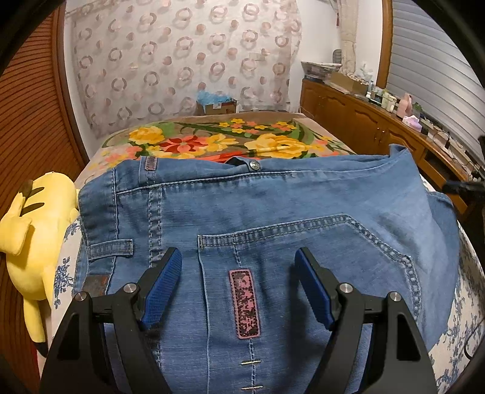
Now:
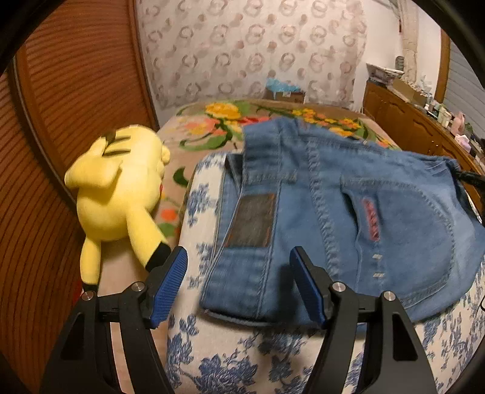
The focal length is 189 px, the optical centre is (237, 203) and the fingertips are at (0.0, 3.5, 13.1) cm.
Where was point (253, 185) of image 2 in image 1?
[95, 262]
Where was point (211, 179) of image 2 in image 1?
[72, 251]
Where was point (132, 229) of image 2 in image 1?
[47, 292]
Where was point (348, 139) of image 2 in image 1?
[221, 170]
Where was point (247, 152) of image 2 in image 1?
[86, 221]
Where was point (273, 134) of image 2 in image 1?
[109, 189]
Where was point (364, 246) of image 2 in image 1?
[222, 354]
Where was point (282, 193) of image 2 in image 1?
[115, 275]
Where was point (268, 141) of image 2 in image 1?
[103, 201]
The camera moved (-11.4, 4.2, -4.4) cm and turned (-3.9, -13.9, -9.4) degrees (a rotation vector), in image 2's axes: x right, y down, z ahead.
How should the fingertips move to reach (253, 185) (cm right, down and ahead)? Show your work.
Match in image 1: (95, 262)
Lens distortion: too large to triangulate
Estimated depth ≈ 19.7 cm
Right of the camera = (x - centre x) · depth / focal length = (253 - 237) · 19.7 / 189 = 1.7 cm
Down from the camera = (y - centre y) · depth / focal length = (185 - 203) · 19.7 / 189 = -1.9 cm
From the fingertips = (right, down, depth) - fingertips = (1.7, -1.9, 19.7) - (0.0, 3.5, 13.1) = (1.7, -5.4, 6.6) cm
Between the fingers? no
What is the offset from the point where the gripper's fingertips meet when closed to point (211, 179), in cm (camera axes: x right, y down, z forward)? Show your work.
Match in image 1: (72, 251)
Lens distortion: too large to triangulate
Estimated depth ≈ 22.6 cm
Right of the camera = (x - centre x) · depth / focal length = (211 - 237) · 22.6 / 189 = -3.1 cm
Down from the camera = (y - centre y) · depth / focal length = (179 - 203) · 22.6 / 189 = -2.9 cm
From the fingertips = (right, down, depth) - fingertips = (-3.1, -2.9, 22.6) - (0.0, 3.5, 13.1) = (-3.1, -6.4, 9.5) cm
Between the fingers? no
